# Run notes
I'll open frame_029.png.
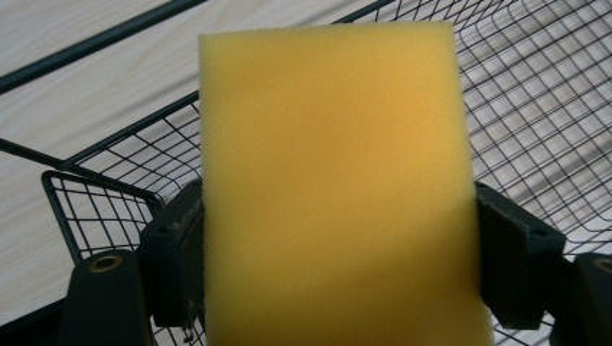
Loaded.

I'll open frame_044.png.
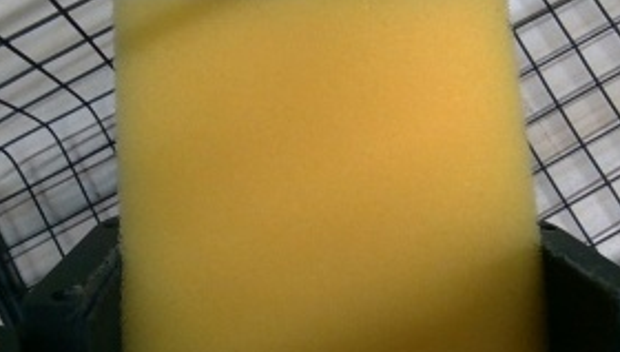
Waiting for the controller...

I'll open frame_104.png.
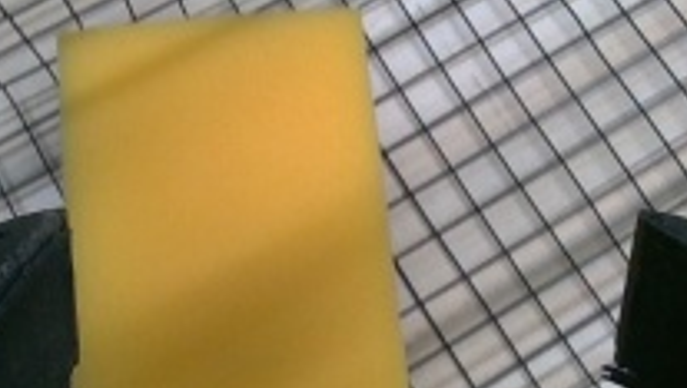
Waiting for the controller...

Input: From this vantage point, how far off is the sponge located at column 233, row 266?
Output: 5.9 inches
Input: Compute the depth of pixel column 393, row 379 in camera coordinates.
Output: 5.8 inches
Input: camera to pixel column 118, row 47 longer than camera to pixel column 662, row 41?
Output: No
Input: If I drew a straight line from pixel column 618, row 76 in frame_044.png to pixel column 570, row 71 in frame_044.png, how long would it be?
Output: 0.6 inches
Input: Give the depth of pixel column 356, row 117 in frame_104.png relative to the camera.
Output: 6.3 inches
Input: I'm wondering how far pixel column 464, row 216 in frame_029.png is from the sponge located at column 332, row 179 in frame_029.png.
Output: 1.4 inches
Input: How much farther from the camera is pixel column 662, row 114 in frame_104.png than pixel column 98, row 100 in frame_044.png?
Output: 2.5 inches
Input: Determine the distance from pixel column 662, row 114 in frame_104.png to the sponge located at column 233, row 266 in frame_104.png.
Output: 5.0 inches
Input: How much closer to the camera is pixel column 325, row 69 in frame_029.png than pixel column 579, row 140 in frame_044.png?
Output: 2.6 inches
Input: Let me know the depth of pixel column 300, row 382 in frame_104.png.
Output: 5.7 inches
